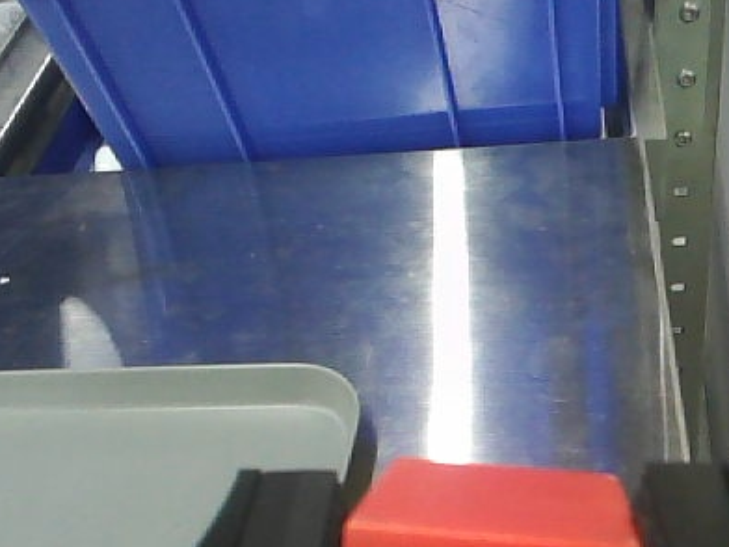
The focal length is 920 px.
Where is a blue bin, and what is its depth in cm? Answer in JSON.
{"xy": [424, 4], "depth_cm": 48.8}
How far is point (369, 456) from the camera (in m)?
0.372
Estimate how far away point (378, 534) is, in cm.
10.0
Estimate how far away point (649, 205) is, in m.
0.481
